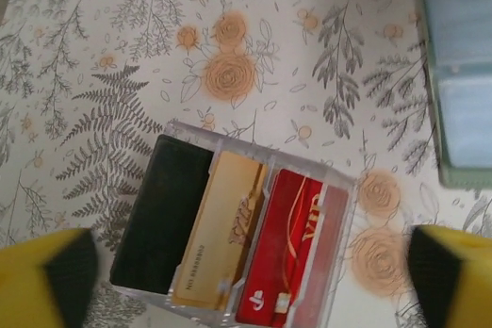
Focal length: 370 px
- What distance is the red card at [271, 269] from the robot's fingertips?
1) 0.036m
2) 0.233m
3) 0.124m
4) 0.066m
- 3) 0.124m
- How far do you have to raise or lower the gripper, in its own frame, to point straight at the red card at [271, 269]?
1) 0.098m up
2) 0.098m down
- 2) 0.098m down
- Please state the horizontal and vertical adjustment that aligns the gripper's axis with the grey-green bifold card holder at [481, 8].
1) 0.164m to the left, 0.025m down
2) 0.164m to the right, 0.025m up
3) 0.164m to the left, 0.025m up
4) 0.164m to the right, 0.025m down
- 2) 0.164m to the right, 0.025m up
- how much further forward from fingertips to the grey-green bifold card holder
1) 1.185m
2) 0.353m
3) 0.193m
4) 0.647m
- 3) 0.193m
